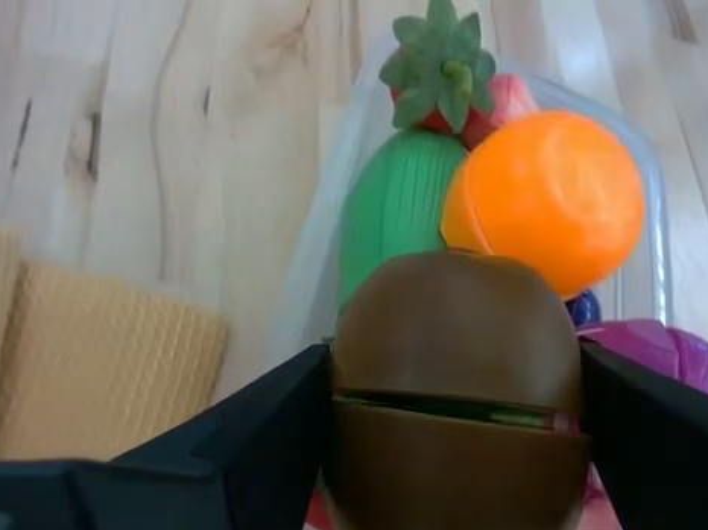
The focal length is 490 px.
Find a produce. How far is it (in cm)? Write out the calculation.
Pixel: (544, 202)
Edge pixels: (468, 158), (638, 236)
Size in pixels = √((638 - 468)² + (236 - 158)²) = 187 px
Actual size ≈ 4.9 cm
Depth = focal length · actual size / size in pixels = 490 · 4.9 / 187 = 12.8 cm
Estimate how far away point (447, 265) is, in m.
0.092
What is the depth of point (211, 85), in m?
0.195
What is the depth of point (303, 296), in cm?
17.7
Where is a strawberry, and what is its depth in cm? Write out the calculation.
Pixel: (439, 69)
Edge pixels: (382, 66), (494, 66)
Size in pixels = 494 - 382 = 112 px
Actual size ≈ 3.7 cm
Depth = focal length · actual size / size in pixels = 490 · 3.7 / 112 = 16.2 cm
